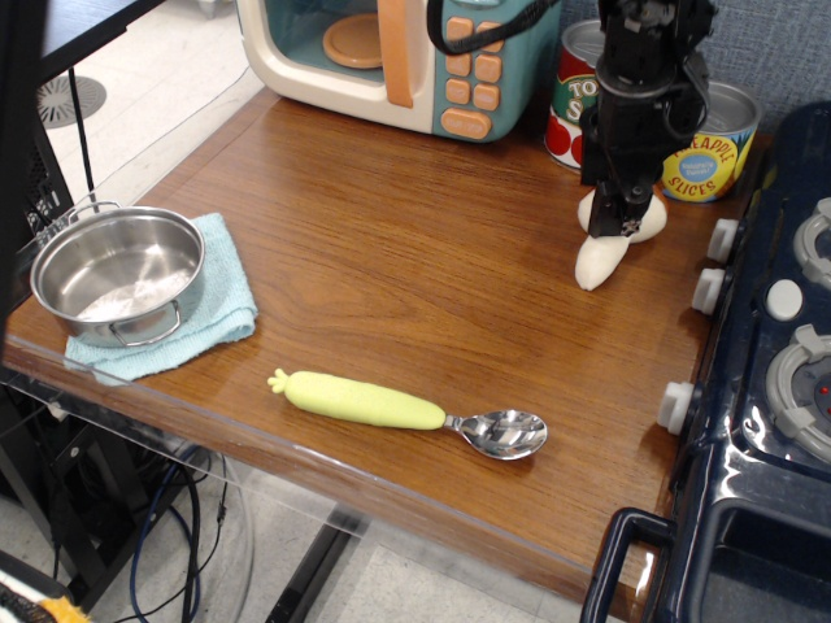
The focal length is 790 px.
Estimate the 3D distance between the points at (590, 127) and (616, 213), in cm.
5.8
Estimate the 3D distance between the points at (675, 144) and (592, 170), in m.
0.075
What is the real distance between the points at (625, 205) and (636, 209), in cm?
1.2
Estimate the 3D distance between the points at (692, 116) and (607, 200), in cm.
6.1
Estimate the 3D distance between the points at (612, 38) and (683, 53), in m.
0.035
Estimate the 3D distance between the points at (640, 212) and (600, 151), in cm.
7.0
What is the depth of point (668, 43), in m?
0.378
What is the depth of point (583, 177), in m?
0.505
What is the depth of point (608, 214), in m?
0.448
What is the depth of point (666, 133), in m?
0.423
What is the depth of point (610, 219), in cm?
46.7
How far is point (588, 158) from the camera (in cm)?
49.0
